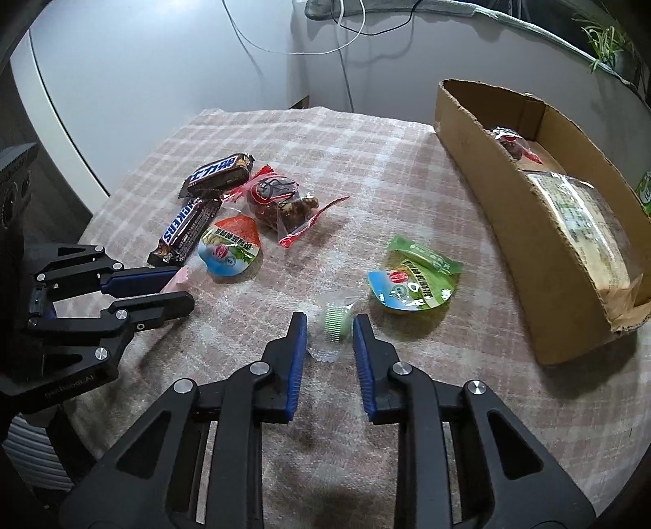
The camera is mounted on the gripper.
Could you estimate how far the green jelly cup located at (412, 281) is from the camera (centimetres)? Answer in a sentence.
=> Measured from the camera, the green jelly cup located at (412, 281) is 12.1 cm away.
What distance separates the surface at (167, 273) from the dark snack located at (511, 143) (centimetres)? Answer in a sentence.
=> distance from the surface at (167, 273) to the dark snack located at (511, 143) is roughly 28.4 cm
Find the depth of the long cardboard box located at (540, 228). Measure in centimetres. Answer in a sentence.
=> The picture puts the long cardboard box located at (540, 228) at a depth of 9.0 cm.
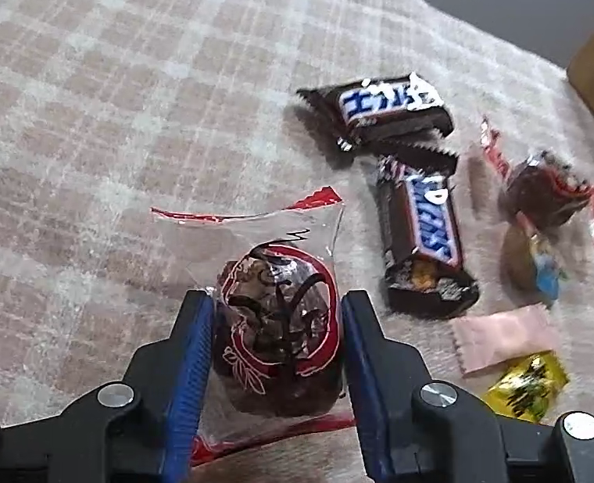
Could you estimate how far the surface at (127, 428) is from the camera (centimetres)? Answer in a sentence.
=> Measured from the camera, the surface at (127, 428) is 7.4 cm away.
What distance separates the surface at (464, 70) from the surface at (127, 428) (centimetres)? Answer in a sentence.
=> distance from the surface at (464, 70) to the surface at (127, 428) is roughly 29.2 cm
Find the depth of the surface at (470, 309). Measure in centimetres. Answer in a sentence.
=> The picture puts the surface at (470, 309) at a depth of 18.3 cm.
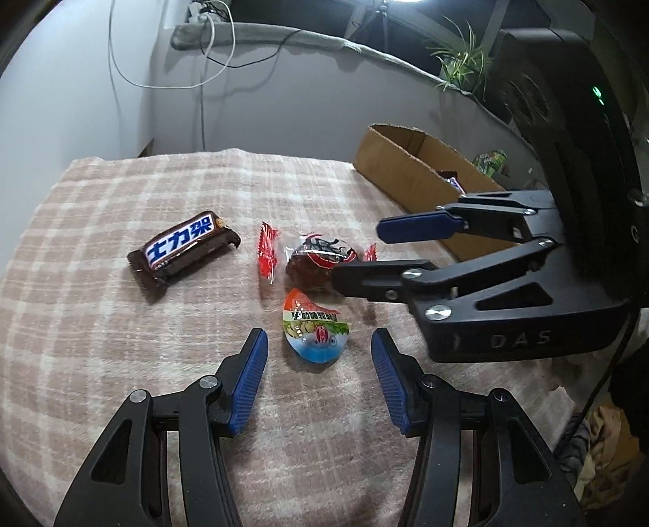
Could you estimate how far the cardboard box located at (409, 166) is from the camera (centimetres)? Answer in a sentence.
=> Measured from the camera, the cardboard box located at (409, 166) is 23.1 cm away.
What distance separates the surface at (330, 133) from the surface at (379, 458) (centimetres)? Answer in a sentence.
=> distance from the surface at (330, 133) to the surface at (379, 458) is roughly 72.6 cm
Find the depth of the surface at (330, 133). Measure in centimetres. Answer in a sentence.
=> The picture puts the surface at (330, 133) at a depth of 63.6 cm.
